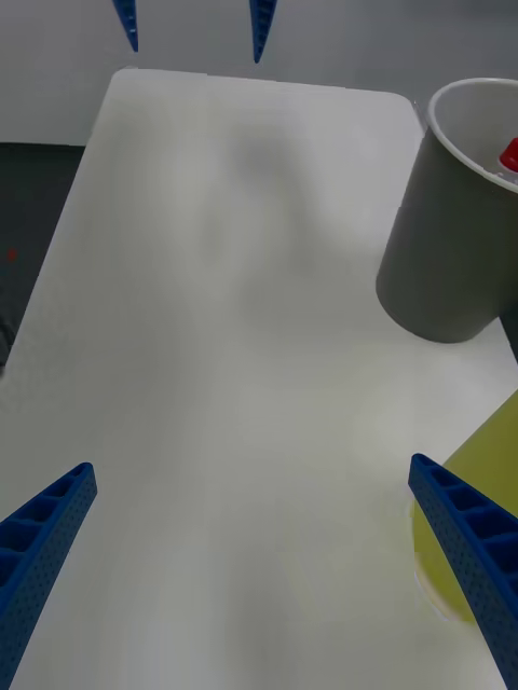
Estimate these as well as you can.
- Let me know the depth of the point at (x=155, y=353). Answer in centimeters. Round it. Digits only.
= 49
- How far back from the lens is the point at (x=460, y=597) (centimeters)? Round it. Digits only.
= 34
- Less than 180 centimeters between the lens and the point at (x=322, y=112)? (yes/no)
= yes
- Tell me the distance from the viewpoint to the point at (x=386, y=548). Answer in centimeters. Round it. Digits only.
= 40
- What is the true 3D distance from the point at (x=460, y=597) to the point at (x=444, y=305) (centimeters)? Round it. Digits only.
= 29
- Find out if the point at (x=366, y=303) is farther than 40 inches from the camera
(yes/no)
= no
